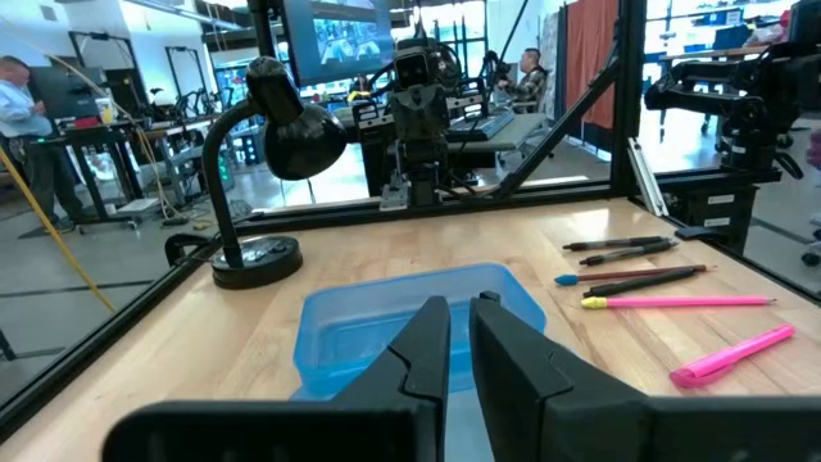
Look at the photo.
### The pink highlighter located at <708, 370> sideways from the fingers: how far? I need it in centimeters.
About 21.8 centimeters to the right.

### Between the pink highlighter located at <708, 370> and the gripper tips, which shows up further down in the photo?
The pink highlighter located at <708, 370> is further down in the photo.

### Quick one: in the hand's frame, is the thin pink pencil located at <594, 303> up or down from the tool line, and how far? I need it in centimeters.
Move 15.4 centimeters down.

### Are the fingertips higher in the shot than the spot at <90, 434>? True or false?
True.

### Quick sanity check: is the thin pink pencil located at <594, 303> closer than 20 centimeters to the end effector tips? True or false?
False.

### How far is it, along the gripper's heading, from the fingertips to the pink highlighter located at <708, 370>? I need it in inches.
Close to 6.7 inches.

